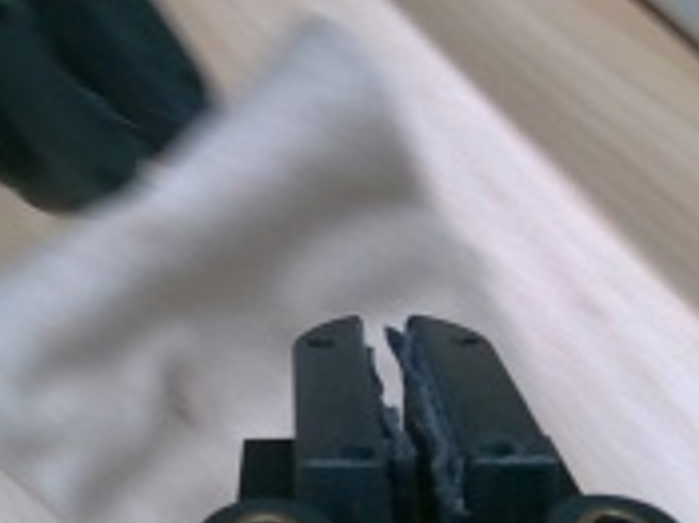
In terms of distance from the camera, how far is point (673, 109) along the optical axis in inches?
7.56

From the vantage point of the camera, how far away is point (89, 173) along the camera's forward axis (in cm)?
12.4

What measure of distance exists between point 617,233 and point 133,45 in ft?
0.331

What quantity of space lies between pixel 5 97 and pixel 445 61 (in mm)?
109

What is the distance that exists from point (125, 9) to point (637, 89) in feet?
0.377

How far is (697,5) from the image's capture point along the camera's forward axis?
19.1 cm

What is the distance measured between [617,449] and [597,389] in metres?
0.012

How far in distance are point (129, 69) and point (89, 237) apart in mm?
26

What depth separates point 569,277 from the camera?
0.566 feet

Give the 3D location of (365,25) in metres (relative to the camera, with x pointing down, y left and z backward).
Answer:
(-0.054, -0.003, -0.204)

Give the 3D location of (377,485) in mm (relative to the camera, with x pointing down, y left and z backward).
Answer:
(18, -2, -67)

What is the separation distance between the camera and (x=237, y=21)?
0.206 metres

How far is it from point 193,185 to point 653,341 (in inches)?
3.62

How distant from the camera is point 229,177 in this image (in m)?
0.130

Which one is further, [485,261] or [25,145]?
[485,261]

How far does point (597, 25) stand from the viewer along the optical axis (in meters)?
0.204

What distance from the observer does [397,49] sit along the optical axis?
20.0cm

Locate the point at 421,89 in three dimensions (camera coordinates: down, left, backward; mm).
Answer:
(-37, -15, -195)

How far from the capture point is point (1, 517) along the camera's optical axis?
149 mm
